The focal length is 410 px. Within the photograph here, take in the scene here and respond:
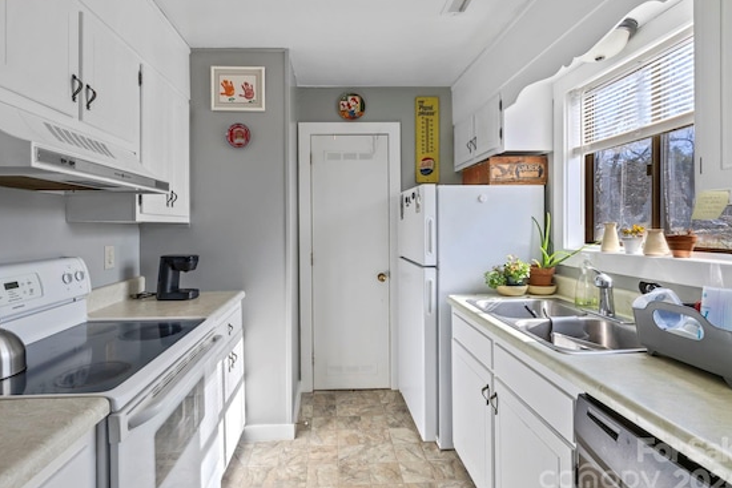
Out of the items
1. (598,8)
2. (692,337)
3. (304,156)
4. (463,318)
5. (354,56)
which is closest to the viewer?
(692,337)

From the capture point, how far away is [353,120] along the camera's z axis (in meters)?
3.34

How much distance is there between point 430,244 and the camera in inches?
96.5

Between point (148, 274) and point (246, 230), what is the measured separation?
67 centimetres

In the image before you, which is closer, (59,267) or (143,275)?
(59,267)

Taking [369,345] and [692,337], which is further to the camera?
[369,345]

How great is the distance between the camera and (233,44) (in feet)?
8.17

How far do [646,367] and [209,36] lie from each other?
260cm

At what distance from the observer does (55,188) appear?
1.56 m

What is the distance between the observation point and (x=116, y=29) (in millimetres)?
1673

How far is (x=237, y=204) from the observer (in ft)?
8.46

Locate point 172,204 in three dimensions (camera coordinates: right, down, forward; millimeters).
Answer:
(-1097, -227, 2289)

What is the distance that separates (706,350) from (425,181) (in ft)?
8.16

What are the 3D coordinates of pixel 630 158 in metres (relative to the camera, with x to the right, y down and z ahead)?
(1.26, -0.41, 2.02)

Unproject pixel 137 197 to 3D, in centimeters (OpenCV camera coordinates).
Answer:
(-107, -22, 189)

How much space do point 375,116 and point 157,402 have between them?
273cm

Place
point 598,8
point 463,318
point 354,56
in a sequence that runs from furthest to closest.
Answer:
point 354,56 → point 463,318 → point 598,8

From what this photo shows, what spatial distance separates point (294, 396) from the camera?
2.90 metres

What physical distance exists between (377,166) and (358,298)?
1.08m

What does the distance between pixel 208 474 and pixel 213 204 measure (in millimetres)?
1502

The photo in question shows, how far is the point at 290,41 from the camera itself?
247 cm

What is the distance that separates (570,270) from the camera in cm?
238

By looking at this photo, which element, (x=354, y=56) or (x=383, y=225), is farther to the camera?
(x=383, y=225)
